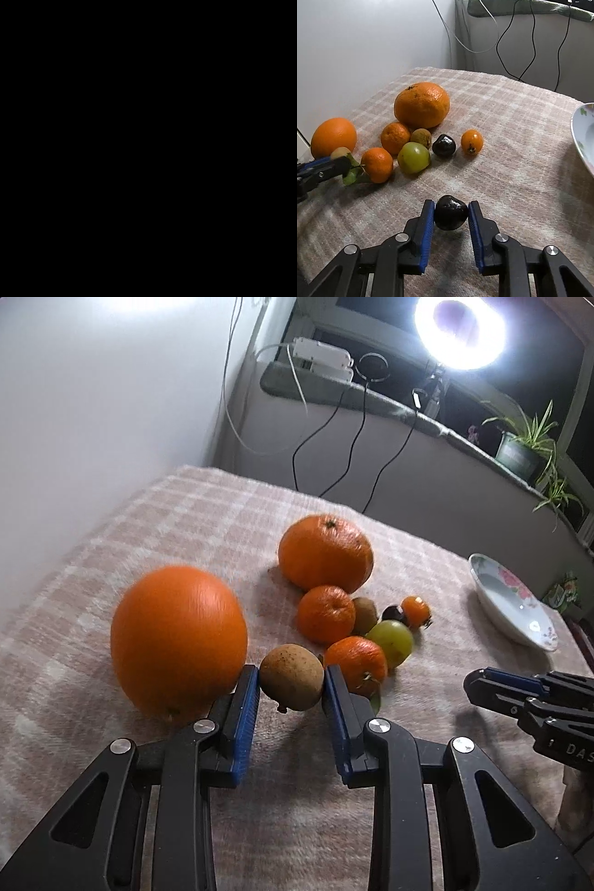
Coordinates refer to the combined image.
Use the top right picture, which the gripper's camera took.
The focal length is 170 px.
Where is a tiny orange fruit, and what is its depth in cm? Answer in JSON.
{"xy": [471, 141], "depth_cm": 16.6}
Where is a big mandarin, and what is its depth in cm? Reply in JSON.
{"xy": [422, 104], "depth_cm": 18.3}
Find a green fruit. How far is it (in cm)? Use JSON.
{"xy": [413, 158], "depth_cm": 15.8}
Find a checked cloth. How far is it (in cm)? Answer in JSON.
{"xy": [516, 181], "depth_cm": 14.9}
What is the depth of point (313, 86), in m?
0.23
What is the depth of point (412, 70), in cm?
37.9
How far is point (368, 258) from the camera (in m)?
0.06
